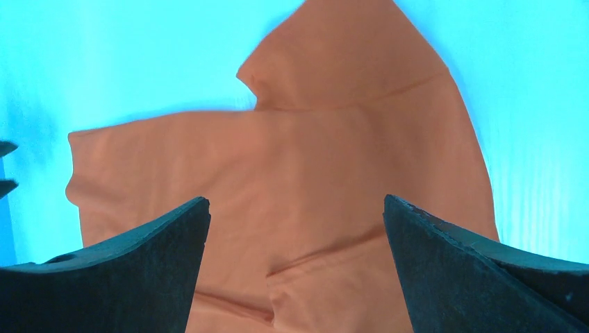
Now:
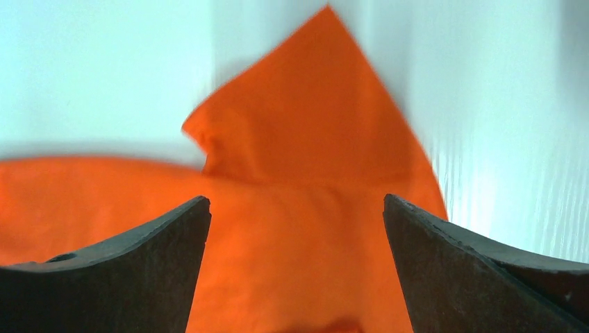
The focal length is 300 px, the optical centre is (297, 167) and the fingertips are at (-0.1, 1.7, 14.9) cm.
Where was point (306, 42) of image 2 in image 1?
out of view
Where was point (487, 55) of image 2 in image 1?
out of view
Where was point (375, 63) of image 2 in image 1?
out of view
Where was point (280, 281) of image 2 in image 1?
[322, 199]
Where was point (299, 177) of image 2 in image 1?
[333, 101]
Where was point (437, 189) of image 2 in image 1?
[456, 89]
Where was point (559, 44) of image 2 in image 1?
out of view
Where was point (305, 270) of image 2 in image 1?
[344, 186]
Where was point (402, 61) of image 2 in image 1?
out of view
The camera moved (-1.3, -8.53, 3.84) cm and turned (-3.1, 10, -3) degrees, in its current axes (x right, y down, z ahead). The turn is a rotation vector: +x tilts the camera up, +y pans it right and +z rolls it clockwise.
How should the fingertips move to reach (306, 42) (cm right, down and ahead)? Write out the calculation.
In image 1: out of view, so can't triangulate
Depth by eye ~ 22.8 cm
Right of the camera = (x - centre x) * depth / focal length = (306 - 297) * 22.8 / 300 = 0.7 cm
Down from the camera = (y - centre y) * depth / focal length = (42 - 167) * 22.8 / 300 = -9.5 cm
Offset = (right, down, depth) - fingertips = (0.7, -9.5, 22.8) - (-0.1, 1.7, 14.9) = (0.8, -11.2, 7.9) cm
Would closing now pinch that exact spot? no
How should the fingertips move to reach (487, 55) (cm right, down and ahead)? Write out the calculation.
In image 1: out of view, so can't triangulate
Depth by eye ~ 19.7 cm
Right of the camera ~ 12.7 cm
Down from the camera ~ -7.5 cm
Offset = (right, down, depth) - fingertips = (12.7, -7.5, 19.7) - (-0.1, 1.7, 14.9) = (12.8, -9.2, 4.8) cm
Would closing now pinch that exact spot? no
